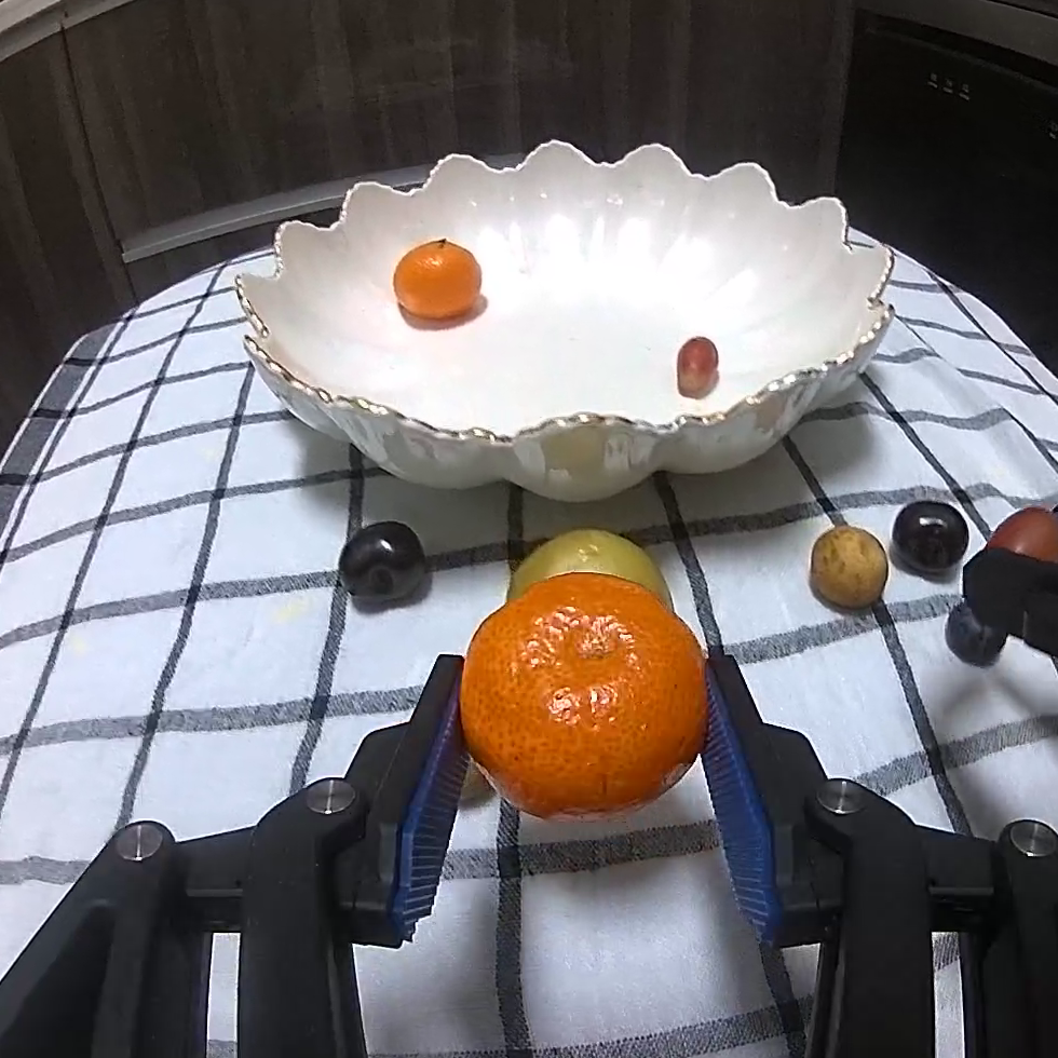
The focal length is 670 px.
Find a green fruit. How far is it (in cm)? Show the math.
Position in the image: (582, 551)
Edges: (521, 563), (659, 570)
Apparent size = √((659 − 521)² + (570 − 563)²) = 138 px
Physical size ≈ 3.7 cm
Depth = focal length × physical size ÷ apparent size = 670 × 3.7 ÷ 138 = 18.0 cm
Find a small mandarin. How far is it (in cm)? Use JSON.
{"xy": [582, 682], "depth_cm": 9.8}
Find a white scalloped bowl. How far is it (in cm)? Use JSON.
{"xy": [552, 395], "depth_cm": 28.0}
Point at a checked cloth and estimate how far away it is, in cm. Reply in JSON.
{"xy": [150, 638], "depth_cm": 19.7}
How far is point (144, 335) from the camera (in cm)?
34.9
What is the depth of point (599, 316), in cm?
33.3
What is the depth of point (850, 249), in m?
0.277
